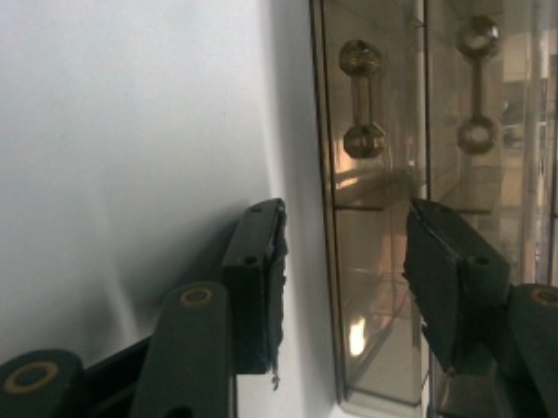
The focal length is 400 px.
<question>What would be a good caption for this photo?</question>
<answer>A dark gripper reaches toward clear plastic panels beside a smooth pale surface.</answer>
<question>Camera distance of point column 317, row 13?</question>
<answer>12.8 centimeters.</answer>
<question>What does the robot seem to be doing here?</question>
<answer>reaching for a clear plastic panel or drawer</answer>
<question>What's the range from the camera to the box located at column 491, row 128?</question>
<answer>11.1 centimeters.</answer>
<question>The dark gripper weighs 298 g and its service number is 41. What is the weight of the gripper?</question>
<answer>298 g</answer>
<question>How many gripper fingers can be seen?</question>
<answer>Two gripper fingers can be seen.</answer>
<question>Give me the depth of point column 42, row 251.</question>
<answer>6.5 centimeters.</answer>
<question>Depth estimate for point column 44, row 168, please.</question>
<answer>6.4 centimeters.</answer>
